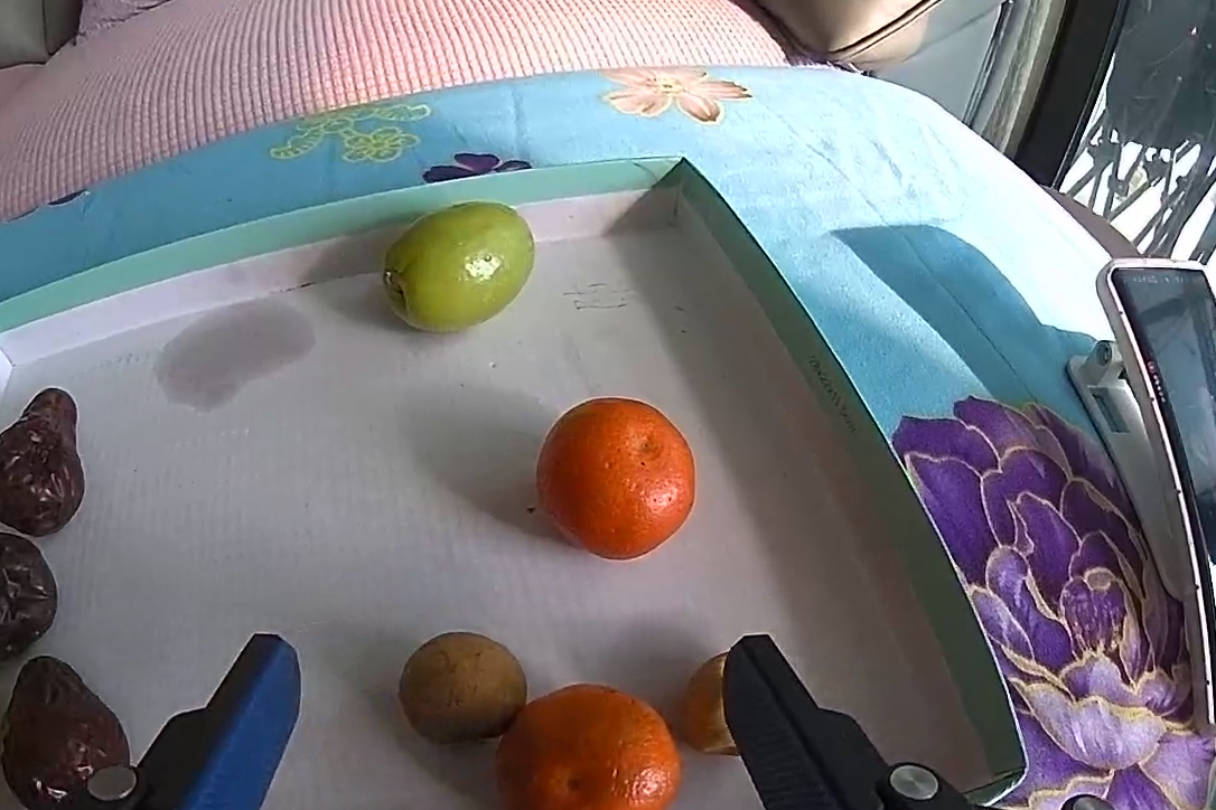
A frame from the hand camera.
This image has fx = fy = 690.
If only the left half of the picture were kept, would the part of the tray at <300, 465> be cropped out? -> no
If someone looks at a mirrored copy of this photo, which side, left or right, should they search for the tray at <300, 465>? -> right
